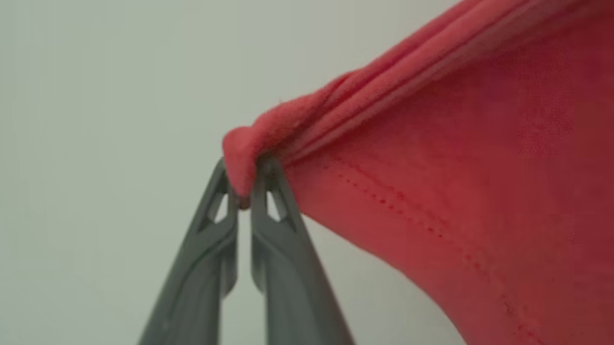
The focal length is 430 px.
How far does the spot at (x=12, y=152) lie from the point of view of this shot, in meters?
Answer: 0.328 m
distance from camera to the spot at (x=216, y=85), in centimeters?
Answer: 33.1 cm
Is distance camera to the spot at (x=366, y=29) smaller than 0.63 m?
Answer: yep
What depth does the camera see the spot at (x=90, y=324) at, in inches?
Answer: 13.9 in
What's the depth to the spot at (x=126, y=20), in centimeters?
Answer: 32.1 cm
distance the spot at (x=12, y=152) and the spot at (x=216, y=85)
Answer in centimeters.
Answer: 18.8 cm
